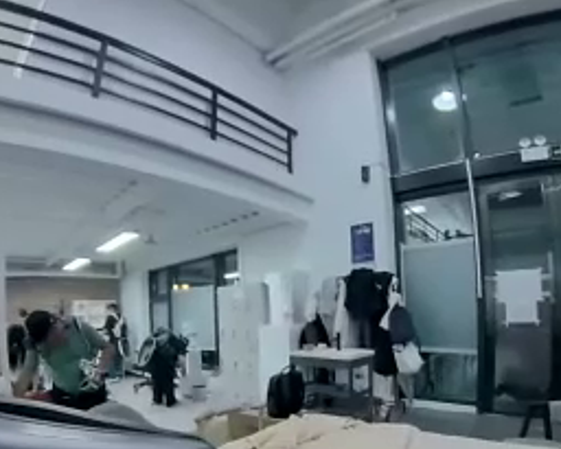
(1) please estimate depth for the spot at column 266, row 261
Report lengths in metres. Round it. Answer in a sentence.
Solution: I'd estimate 4.7 metres.
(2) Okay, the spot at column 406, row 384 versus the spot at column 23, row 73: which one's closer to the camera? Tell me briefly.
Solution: the spot at column 23, row 73
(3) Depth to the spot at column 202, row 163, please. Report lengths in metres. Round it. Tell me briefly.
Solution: Roughly 3.3 metres.
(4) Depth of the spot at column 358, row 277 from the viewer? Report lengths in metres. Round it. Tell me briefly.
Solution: Around 3.4 metres.
